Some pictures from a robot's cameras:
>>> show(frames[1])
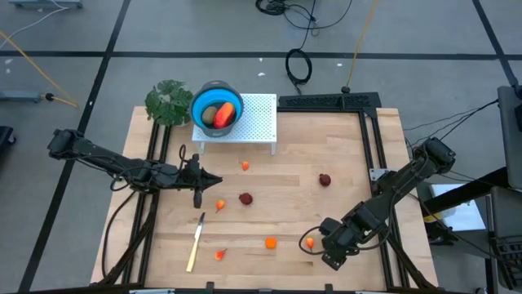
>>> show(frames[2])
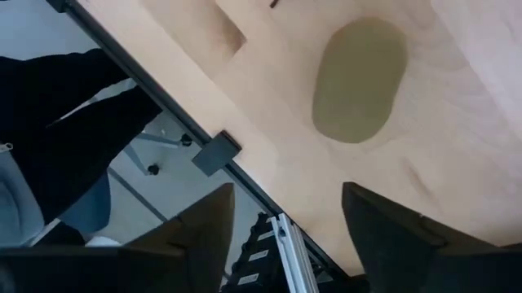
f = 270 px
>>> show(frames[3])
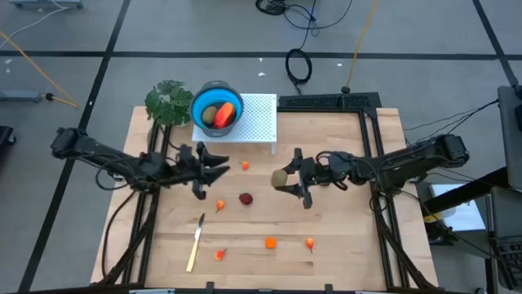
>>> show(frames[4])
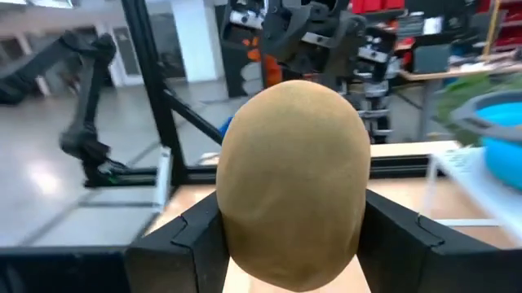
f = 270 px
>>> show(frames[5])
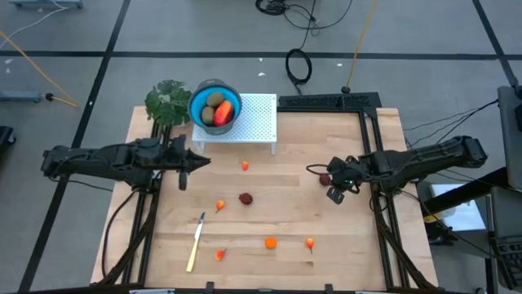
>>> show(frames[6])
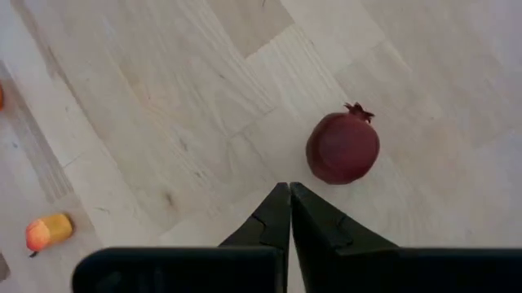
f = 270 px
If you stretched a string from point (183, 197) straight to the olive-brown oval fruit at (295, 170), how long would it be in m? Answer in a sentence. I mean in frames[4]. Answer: distance from point (183, 197) to the olive-brown oval fruit at (295, 170) is roughly 0.603 metres
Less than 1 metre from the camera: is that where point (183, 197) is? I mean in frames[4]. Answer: yes
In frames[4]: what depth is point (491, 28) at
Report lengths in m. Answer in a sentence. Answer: Point (491, 28) sits 2.373 metres from the camera.
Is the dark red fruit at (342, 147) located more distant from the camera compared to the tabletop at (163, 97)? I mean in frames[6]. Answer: no
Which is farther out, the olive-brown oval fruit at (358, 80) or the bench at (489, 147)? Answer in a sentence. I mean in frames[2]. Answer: Ranking the olive-brown oval fruit at (358, 80) and the bench at (489, 147) by depth, the farther comes out as the bench.
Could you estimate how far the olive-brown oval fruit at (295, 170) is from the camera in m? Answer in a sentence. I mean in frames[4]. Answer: The picture puts the olive-brown oval fruit at (295, 170) at a depth of 0.067 metres.
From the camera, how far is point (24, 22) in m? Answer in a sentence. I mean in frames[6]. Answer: The camera's distance to point (24, 22) comes out to 0.243 metres.
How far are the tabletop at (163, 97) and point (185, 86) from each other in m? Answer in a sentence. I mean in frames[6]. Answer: The vector from the tabletop at (163, 97) to point (185, 86) has a length of 0.021 metres.
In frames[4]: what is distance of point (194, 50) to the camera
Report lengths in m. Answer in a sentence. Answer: The estimated depth of point (194, 50) from the camera is 4.861 metres.
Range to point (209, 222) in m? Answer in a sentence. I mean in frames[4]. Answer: Along the camera's viewing axis, point (209, 222) is 0.071 metres out.
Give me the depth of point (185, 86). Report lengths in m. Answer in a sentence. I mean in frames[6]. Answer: The z-distance from the camera to point (185, 86) is 0.213 metres.
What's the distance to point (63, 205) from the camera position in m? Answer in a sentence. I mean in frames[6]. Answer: The depth of point (63, 205) is 0.230 metres.
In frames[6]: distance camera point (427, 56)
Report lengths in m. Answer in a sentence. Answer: From the lens, point (427, 56) is about 0.182 metres away.
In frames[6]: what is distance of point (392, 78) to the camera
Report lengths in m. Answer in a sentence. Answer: The camera sees point (392, 78) at a depth of 0.186 metres.
